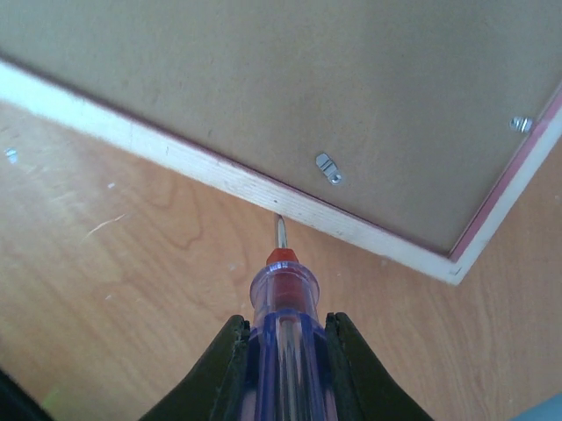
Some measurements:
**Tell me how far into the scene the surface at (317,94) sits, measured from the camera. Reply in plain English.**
I'd estimate 19.5cm.

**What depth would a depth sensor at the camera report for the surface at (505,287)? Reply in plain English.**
About 29.3cm.

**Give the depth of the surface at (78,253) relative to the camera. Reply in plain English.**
19.4cm, roughly.

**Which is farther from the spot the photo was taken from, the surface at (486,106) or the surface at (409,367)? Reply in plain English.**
The surface at (409,367) sits farther back.

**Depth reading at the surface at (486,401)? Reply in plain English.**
Estimated at 34.8cm.

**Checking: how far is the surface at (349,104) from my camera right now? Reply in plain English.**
About 20.2cm from the camera.

